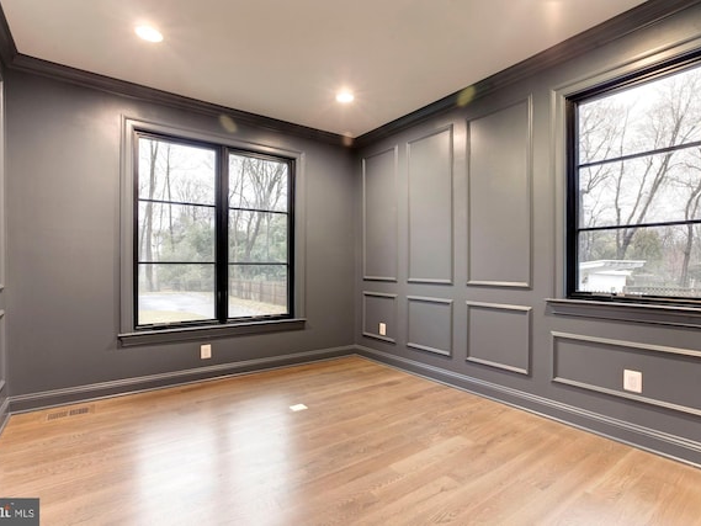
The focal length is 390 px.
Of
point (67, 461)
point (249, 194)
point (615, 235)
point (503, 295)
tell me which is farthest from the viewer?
point (249, 194)

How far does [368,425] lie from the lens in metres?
2.67

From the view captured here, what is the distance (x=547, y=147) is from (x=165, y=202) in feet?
10.5

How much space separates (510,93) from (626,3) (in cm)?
90

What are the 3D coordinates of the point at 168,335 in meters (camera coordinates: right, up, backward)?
(-1.63, -0.65, -3.45)

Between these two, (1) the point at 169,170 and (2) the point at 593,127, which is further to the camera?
(1) the point at 169,170

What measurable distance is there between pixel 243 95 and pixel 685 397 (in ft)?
12.6

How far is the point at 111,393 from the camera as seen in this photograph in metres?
3.17

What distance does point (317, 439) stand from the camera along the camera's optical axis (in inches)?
97.0

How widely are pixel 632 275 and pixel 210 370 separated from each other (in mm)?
3470

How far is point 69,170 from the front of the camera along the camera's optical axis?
302 cm

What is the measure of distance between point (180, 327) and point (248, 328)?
643 mm

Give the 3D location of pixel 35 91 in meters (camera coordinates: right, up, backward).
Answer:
(-2.36, 1.28, -2.88)

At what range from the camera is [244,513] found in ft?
5.67

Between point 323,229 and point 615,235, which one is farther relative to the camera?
point 323,229

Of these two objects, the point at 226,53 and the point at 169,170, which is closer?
the point at 226,53

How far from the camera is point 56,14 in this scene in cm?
234

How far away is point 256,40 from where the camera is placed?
103 inches

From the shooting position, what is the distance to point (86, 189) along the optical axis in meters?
3.09

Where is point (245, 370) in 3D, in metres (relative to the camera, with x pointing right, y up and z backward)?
(-1.05, -1.07, -3.86)

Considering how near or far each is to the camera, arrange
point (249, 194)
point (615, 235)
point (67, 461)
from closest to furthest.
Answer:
point (67, 461) < point (615, 235) < point (249, 194)

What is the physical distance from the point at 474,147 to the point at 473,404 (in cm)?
215

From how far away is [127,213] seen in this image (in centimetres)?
325
